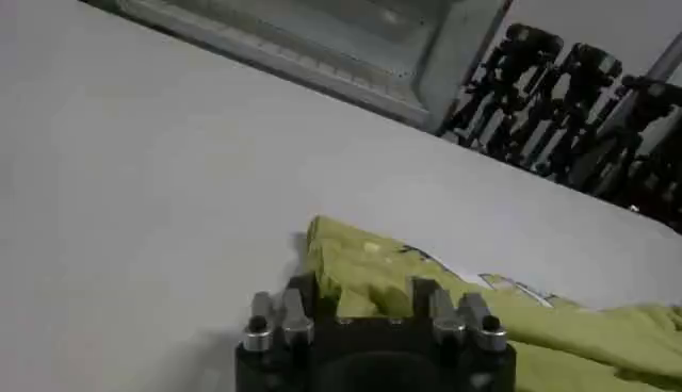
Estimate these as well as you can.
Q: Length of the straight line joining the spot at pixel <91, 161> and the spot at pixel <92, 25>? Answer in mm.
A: 295 mm
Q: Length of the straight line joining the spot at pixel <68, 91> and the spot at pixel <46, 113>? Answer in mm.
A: 45 mm
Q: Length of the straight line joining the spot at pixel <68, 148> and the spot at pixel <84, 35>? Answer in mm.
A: 236 mm
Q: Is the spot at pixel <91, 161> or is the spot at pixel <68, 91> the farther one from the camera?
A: The spot at pixel <68, 91>
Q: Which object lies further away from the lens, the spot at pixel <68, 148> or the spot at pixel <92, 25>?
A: The spot at pixel <92, 25>
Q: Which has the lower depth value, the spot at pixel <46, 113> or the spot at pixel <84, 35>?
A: The spot at pixel <46, 113>
